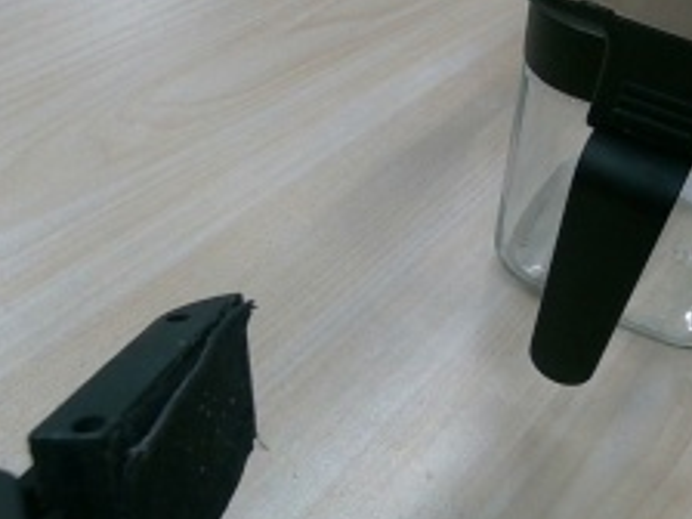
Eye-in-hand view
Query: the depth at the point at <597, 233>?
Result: As far as I can tell, the point at <597, 233> is 12.0cm from the camera.
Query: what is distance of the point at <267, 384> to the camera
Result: The camera depth at the point at <267, 384> is 17.2cm.
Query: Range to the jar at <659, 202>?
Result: The image puts the jar at <659, 202> at a depth of 11.2cm.
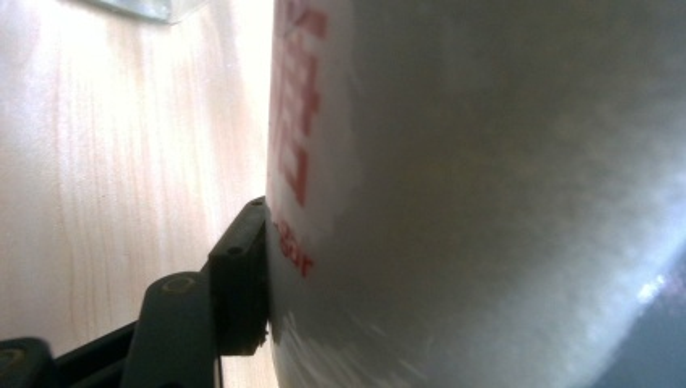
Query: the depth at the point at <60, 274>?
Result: As far as I can tell, the point at <60, 274> is 12.0cm from the camera.
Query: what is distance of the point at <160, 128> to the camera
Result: The camera depth at the point at <160, 128> is 16.6cm.
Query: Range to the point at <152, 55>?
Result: The image puts the point at <152, 55> at a depth of 17.2cm.
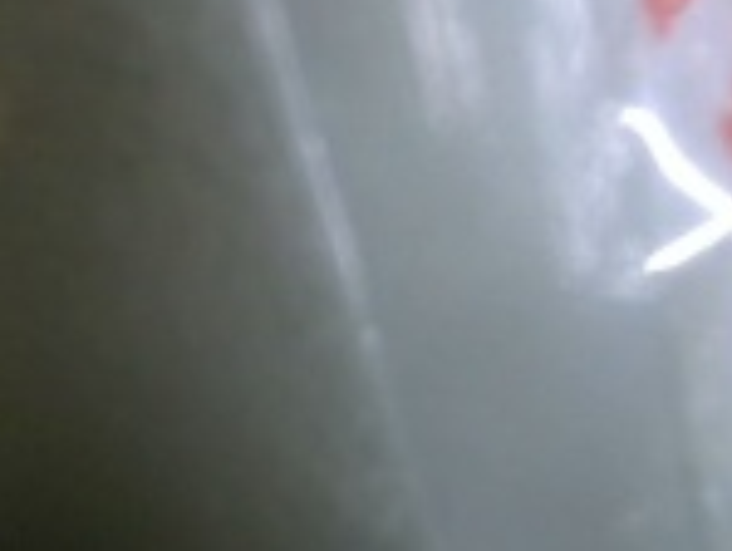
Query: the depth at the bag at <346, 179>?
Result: As far as I can tell, the bag at <346, 179> is 5.0cm from the camera.
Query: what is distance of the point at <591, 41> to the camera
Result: The camera depth at the point at <591, 41> is 5.1cm.
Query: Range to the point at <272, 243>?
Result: The image puts the point at <272, 243> at a depth of 5.1cm.
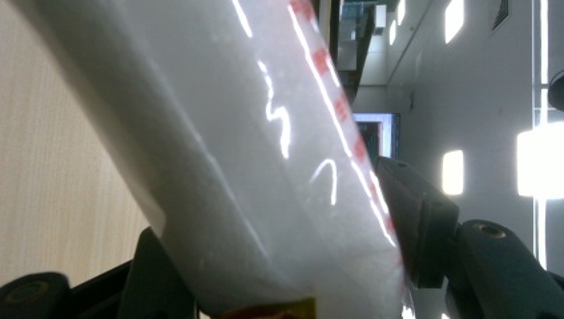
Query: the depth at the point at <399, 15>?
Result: As far as I can tell, the point at <399, 15> is 351.6cm from the camera.
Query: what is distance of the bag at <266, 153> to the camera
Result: The camera depth at the bag at <266, 153> is 5.3cm.
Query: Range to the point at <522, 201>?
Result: The image puts the point at <522, 201> at a depth of 235.4cm.
